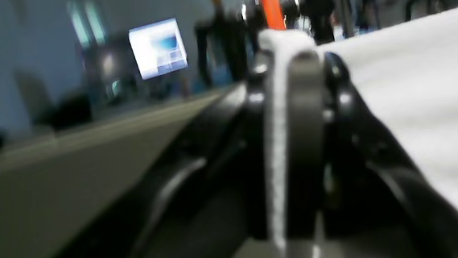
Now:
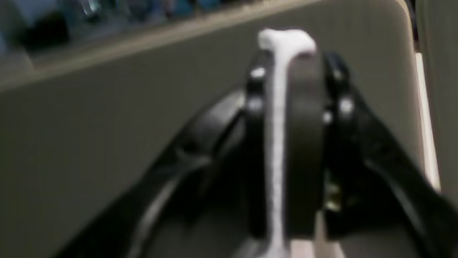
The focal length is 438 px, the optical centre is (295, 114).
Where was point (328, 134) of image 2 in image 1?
on the gripper
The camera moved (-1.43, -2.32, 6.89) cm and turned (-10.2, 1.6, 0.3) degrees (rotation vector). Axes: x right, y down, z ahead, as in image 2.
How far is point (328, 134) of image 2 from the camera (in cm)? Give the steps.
In image 1: it moves with the camera, so can't triangulate
Depth by eye ≈ 9.8 cm
